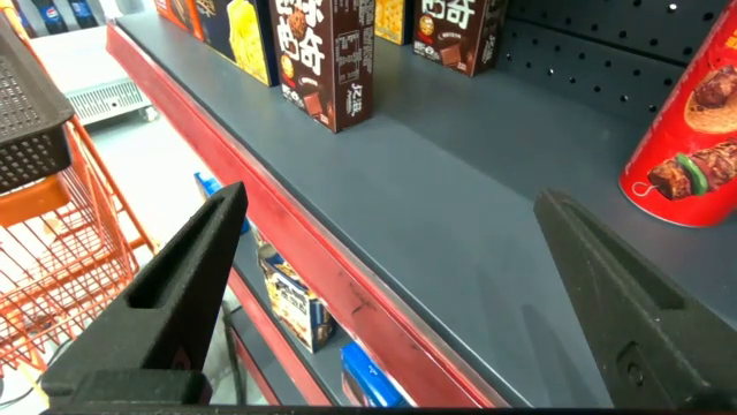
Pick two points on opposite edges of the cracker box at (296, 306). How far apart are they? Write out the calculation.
True size ≈ 16.2 cm
Edges: (259, 263), (326, 341)
Size in the image = √((326 - 259)² + (341 - 263)²) = 103 px
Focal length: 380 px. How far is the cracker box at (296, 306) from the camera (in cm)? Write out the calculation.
Depth = focal length · true size / size in the image = 380 · 16.2 / 103 = 59.8 cm
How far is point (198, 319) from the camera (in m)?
0.088
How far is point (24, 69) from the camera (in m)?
0.517
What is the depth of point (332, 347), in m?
0.604
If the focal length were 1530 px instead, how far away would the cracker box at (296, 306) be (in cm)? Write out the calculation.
Depth = focal length · true size / size in the image = 1530 · 16.2 / 103 = 240.6 cm
